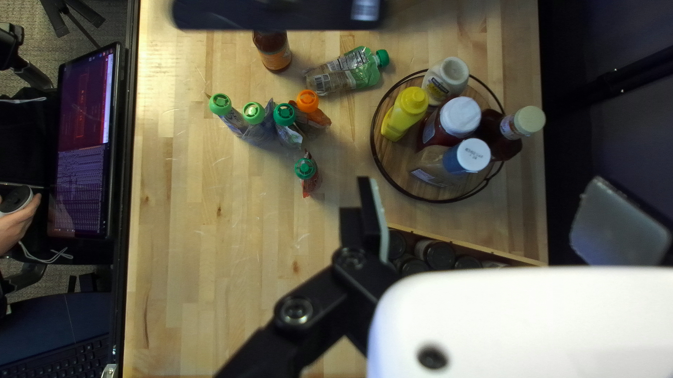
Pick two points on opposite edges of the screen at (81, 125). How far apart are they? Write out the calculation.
Real size ~ 35.1 cm
Edges: (77, 235), (85, 56)
Size in pixels = sqrt((85 - 77)**2 + (235 - 56)**2) = 179 px
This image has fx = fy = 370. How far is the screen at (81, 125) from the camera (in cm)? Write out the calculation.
Depth = focal length * real size / size in pixels = 370 * 35.1 / 179 = 72.6 cm
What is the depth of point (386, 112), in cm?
66.6
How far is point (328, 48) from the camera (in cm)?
70.1
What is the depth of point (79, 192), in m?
0.704
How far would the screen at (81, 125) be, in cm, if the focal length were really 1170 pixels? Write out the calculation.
Depth = focal length * real size / size in pixels = 1170 * 35.1 / 179 = 229.4 cm
